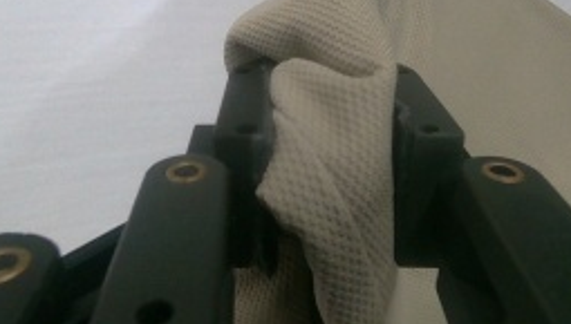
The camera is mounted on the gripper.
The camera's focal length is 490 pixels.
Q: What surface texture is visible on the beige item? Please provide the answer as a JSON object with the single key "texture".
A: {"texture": "dimpled, waffle-like"}
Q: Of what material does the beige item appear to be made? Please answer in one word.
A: Fabric
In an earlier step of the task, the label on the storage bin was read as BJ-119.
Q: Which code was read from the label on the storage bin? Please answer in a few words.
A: The code was BJ-119.
Q: Measure how much further back the surface at <466, 68> is relative to the surface at <104, 271>. Answer in millimeters. Roughly is fine.
A: approximately 94 mm
Q: What's the camera depth reading for the beige cloth seen at <348, 103>? Answer in millimeters. Roughly is fine.
A: approximately 91 mm
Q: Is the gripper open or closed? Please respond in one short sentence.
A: The gripper is partly open, with a beige item between its jaws.
